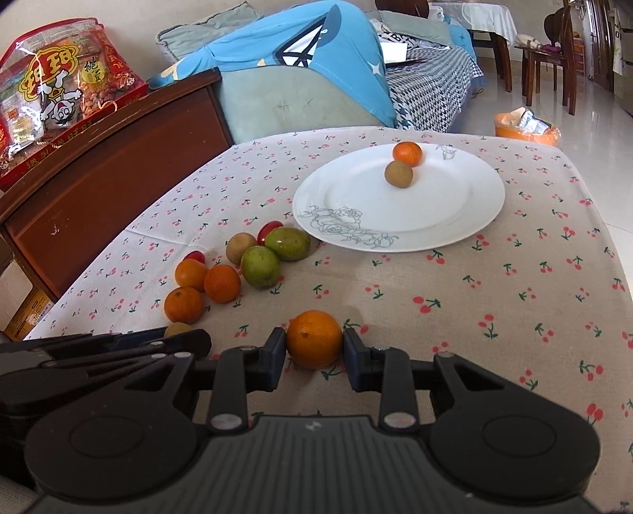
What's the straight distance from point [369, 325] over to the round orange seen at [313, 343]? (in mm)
52 mm
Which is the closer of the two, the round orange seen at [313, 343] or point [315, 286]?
The round orange seen at [313, 343]
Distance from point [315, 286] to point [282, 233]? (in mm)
53 mm
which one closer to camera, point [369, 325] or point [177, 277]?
Point [369, 325]
